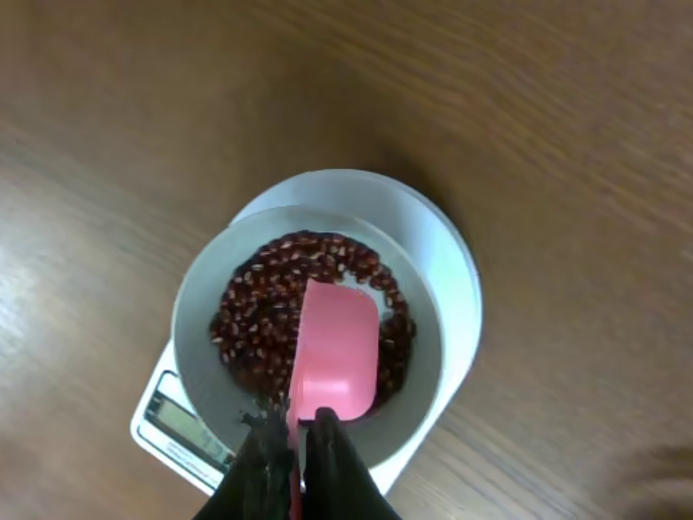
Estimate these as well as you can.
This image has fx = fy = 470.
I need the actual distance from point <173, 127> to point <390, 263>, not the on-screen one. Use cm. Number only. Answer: 16.8
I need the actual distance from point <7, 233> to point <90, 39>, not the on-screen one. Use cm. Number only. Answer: 14.6
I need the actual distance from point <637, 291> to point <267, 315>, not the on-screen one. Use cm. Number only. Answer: 19.5
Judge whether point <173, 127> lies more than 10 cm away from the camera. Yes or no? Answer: Yes.
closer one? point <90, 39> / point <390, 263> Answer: point <390, 263>
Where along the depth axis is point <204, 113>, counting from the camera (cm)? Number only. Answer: 28.5
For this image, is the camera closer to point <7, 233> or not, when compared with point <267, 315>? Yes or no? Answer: No.
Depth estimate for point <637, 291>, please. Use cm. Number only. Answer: 26.0
